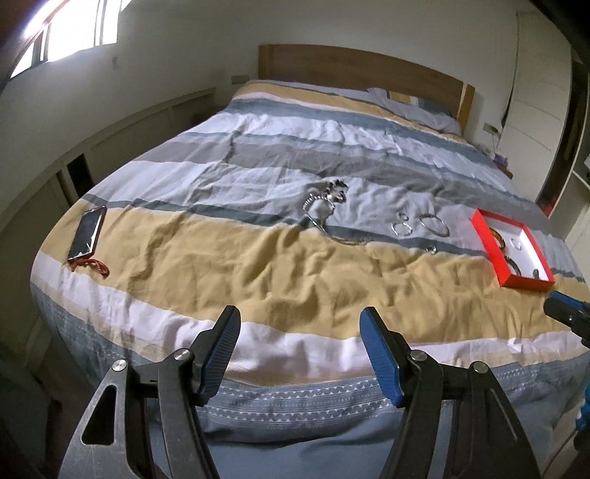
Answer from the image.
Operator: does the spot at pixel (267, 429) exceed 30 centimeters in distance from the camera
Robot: no
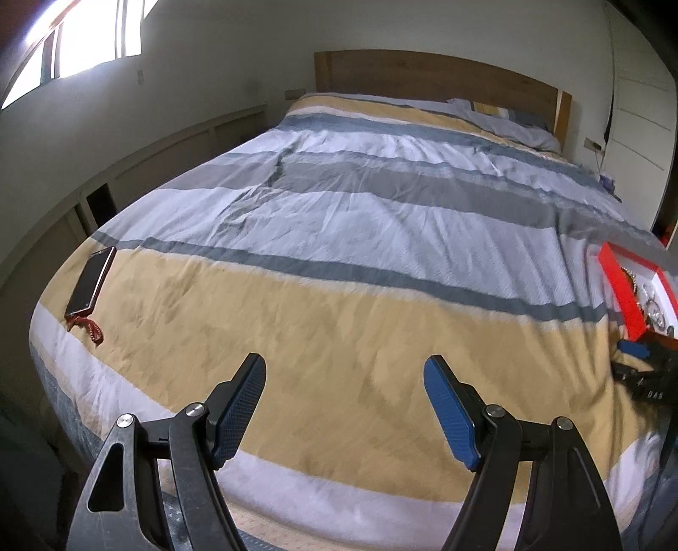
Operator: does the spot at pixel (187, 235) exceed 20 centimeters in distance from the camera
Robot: yes
